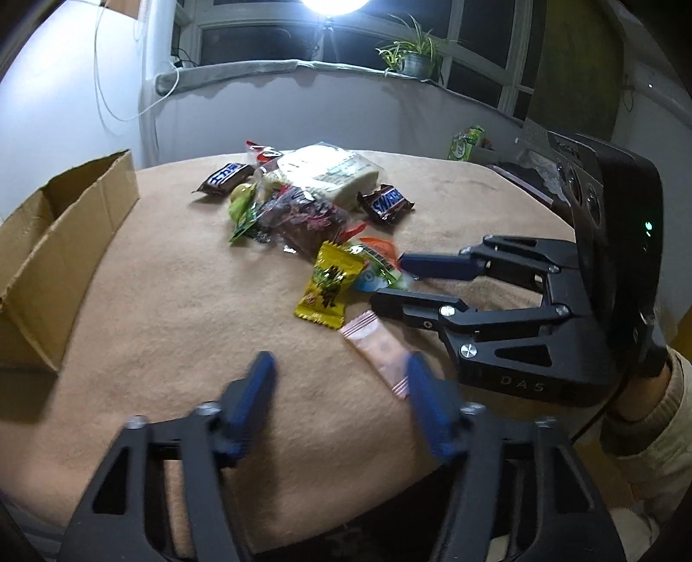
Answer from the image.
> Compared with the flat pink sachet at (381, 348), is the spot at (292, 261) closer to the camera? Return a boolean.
False
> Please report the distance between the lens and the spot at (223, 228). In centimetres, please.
I'd say 20.4cm.
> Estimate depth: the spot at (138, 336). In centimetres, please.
The camera is 11.8cm from the spot at (138, 336).
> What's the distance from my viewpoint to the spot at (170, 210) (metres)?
About 0.220m.
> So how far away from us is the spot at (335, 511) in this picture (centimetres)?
8.0cm.
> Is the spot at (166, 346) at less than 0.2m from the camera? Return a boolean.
True
